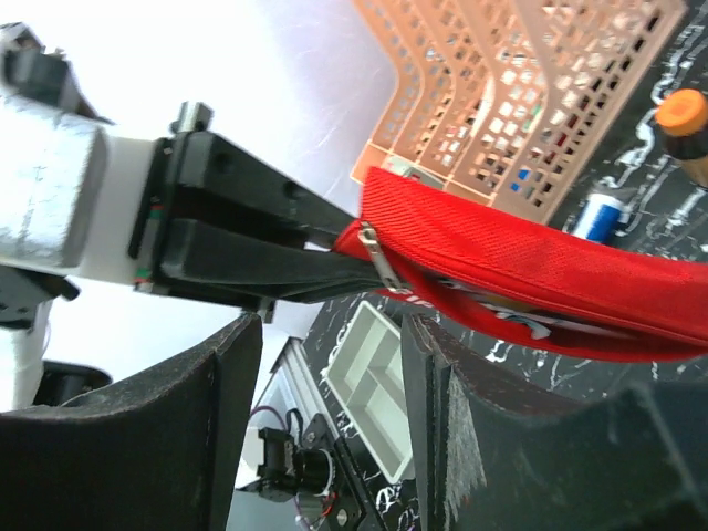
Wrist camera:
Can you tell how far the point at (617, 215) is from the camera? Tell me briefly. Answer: About 40.8 centimeters from the camera.
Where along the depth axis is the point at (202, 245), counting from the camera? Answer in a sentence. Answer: Its depth is about 16.1 centimeters.
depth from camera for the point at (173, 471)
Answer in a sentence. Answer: It's 7.0 centimeters away.
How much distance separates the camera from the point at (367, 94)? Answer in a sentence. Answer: The point at (367, 94) sits about 73.2 centimeters away.
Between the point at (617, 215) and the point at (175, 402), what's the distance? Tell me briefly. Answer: About 44.3 centimeters, straight-line.
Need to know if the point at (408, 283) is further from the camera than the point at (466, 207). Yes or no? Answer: Yes
